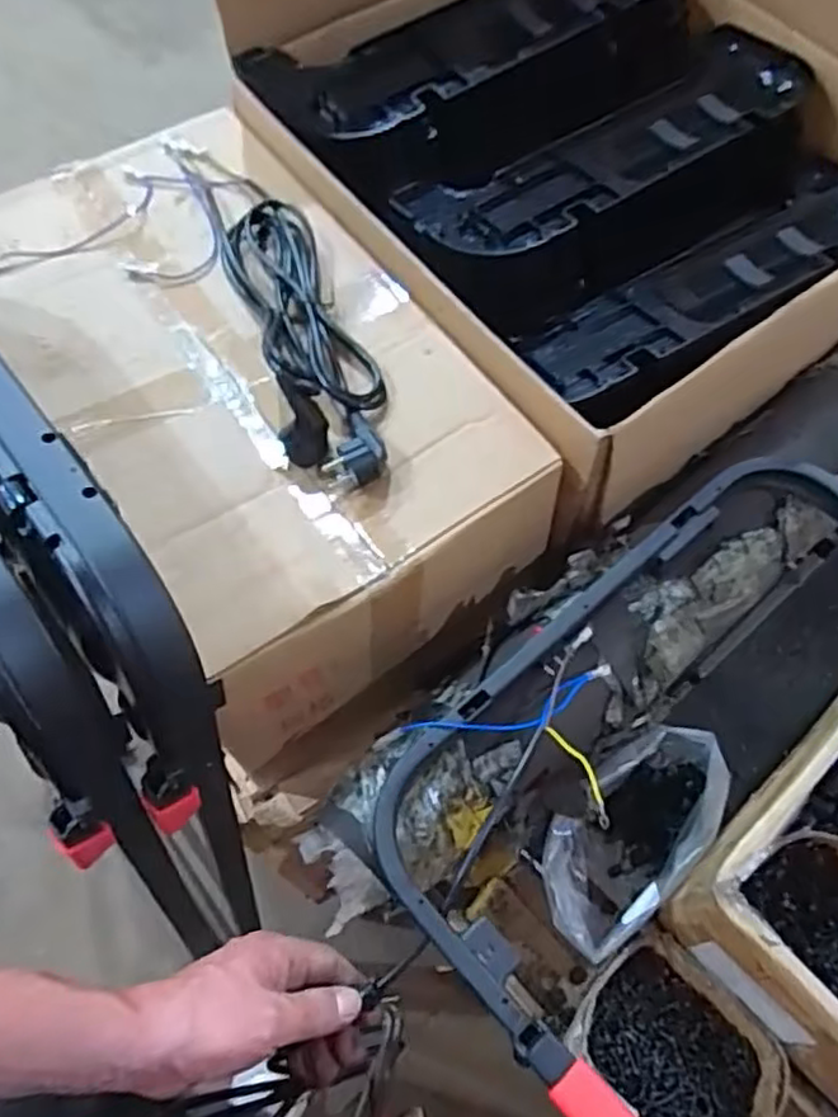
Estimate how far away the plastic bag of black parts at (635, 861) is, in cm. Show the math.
Opposite edges: (716, 740), (553, 924)
Actual size ≈ 22.1 cm
Apparent size = √((716 - 553)² + (924 - 740)²) = 246 px
Focal length ≈ 810 px
Depth = focal length · actual size / apparent size = 810 · 22.1 / 246 = 72.8 cm
